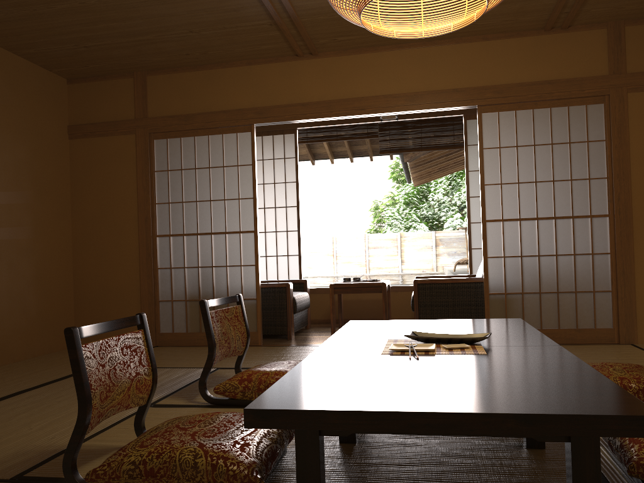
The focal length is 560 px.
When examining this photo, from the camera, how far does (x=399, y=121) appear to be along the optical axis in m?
6.37

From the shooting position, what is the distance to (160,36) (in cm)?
430

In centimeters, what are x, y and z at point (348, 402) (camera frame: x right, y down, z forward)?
(7, 40, 148)

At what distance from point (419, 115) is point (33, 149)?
3915mm

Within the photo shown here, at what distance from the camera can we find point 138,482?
1.72m

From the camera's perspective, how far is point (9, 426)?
2.62 m

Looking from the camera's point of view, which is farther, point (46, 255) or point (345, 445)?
point (46, 255)

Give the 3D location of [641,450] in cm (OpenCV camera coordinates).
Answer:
(96, 59, 168)

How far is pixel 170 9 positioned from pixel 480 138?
2541 mm

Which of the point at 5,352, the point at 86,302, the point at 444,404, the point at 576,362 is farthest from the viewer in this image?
the point at 86,302

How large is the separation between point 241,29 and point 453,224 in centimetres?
1265

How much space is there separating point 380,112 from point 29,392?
3282 mm

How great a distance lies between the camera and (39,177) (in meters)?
4.81

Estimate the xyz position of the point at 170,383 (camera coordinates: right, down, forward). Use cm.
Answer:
(-94, 81, 346)

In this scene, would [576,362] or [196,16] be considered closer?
[576,362]

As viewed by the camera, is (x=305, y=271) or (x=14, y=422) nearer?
(x=14, y=422)

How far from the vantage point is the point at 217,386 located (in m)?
2.84

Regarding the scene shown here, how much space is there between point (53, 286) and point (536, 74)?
14.6ft

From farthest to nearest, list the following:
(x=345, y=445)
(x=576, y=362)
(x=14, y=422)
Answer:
(x=14, y=422)
(x=345, y=445)
(x=576, y=362)

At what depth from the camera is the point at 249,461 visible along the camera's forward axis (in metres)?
1.71

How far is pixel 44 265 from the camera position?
15.8ft

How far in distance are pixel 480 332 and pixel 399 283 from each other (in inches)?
207

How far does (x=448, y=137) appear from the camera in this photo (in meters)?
6.29
